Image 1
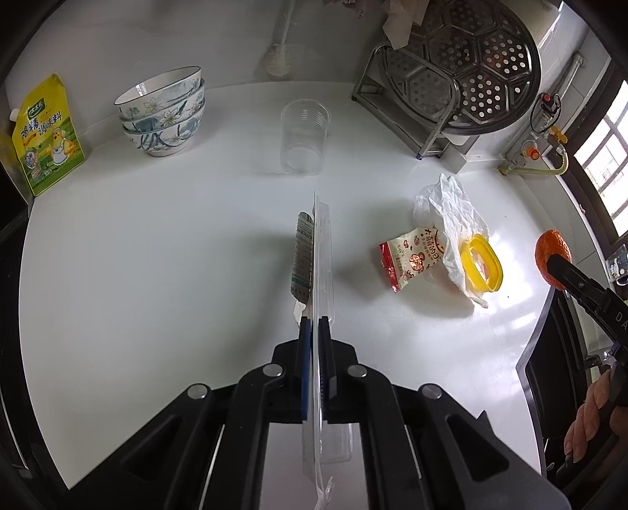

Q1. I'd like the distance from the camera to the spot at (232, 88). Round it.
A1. 31 cm.

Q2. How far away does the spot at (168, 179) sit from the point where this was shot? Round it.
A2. 24 cm.

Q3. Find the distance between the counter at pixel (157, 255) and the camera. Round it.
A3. 20 cm.

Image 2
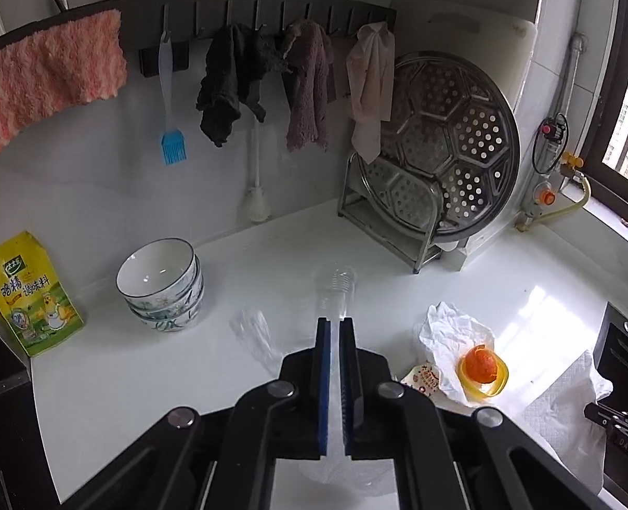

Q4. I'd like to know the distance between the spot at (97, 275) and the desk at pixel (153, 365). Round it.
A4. 17 cm.

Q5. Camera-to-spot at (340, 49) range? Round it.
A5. 41 cm.

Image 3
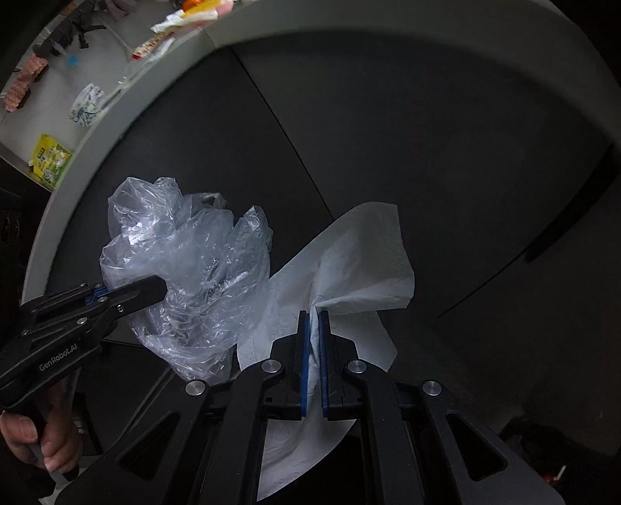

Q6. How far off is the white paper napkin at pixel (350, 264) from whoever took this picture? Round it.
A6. 13 cm.

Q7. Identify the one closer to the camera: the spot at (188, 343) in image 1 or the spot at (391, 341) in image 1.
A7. The spot at (188, 343) in image 1.

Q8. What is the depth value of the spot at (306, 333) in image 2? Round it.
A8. 45 cm.

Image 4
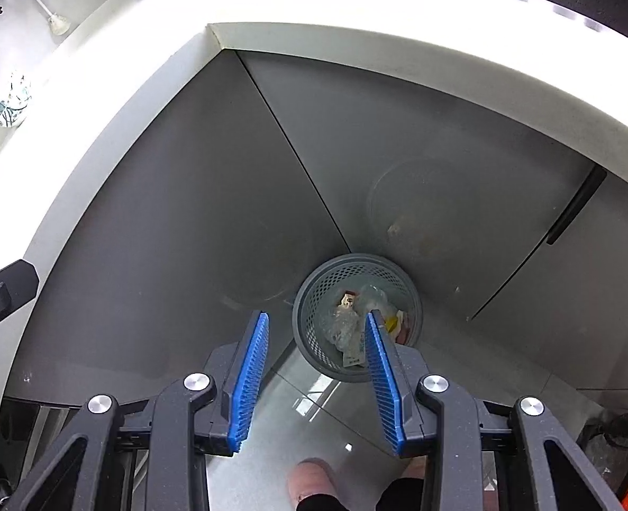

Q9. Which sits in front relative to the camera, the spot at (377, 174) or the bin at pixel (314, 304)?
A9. The spot at (377, 174).

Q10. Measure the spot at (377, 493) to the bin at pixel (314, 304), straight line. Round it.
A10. 56 cm.

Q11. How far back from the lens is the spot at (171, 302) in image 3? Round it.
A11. 14 cm.

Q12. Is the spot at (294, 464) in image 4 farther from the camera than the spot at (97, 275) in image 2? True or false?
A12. True.

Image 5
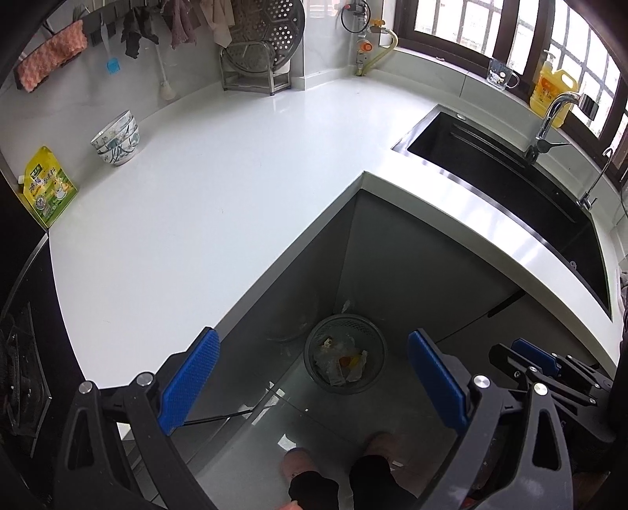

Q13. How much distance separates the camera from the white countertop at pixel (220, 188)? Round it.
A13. 32 cm.

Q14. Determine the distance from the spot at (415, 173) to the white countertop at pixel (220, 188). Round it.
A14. 30 cm.

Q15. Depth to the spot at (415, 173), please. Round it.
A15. 35 cm.

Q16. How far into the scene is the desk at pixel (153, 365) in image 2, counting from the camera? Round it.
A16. 38 cm.

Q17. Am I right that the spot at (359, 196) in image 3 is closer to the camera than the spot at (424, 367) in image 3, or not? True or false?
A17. True.

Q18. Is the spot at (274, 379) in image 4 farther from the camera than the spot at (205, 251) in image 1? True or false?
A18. True.

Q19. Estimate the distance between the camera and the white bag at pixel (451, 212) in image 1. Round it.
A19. 25 cm.

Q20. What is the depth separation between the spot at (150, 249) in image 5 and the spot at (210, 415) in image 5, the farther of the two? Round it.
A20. 14 cm.

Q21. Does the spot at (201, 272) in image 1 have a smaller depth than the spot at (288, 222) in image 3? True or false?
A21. True.

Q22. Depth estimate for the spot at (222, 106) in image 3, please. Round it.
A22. 24 cm.

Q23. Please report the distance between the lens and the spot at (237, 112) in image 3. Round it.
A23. 26 cm.

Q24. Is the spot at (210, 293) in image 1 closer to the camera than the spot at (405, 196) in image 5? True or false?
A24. True.

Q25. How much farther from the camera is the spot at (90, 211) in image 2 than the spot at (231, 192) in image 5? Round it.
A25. 5 cm.

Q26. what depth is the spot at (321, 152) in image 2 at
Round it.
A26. 56 cm.

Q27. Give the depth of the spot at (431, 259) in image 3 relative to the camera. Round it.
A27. 29 cm.

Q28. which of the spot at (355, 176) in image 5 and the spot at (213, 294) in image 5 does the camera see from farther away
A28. The spot at (355, 176) in image 5.

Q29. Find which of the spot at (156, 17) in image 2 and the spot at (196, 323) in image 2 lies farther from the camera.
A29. The spot at (196, 323) in image 2.

